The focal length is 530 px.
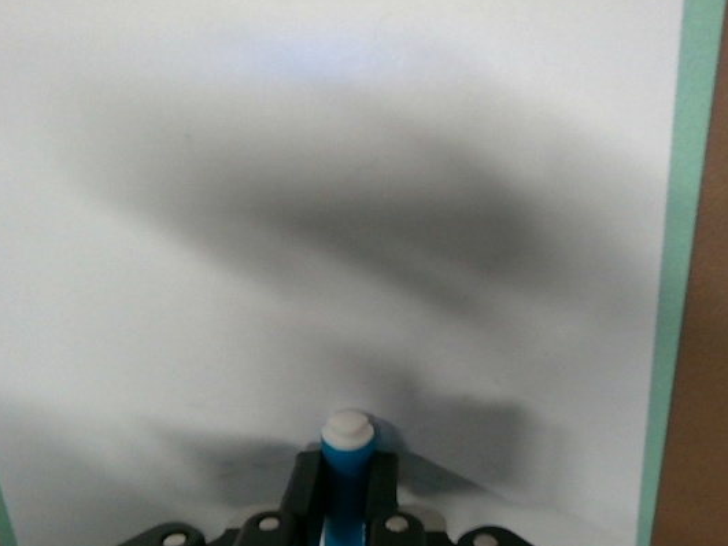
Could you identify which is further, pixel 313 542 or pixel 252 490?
pixel 252 490

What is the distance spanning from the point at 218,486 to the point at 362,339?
7.1cm

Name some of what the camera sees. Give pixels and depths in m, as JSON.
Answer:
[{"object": "blue marker", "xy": [346, 513], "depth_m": 0.148}]

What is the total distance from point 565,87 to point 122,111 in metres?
0.116

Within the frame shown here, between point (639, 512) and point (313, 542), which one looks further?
point (639, 512)

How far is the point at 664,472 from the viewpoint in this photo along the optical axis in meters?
0.155

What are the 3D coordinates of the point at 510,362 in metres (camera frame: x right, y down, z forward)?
(0.042, 0.026, 0.150)

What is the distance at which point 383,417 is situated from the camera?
158 millimetres

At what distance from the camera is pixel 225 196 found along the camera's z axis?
0.148 m

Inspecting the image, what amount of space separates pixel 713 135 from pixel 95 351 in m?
0.184

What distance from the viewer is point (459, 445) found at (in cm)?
15.8

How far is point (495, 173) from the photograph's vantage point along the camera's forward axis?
0.138 meters

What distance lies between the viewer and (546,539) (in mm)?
163

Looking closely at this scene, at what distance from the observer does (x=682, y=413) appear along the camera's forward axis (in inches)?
5.89

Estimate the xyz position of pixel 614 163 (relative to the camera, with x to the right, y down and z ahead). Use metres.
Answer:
(0.064, -0.028, 0.134)

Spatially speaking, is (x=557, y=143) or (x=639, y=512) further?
(x=639, y=512)

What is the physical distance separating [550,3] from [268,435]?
0.142 m

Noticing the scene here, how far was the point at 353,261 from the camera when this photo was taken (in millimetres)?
148
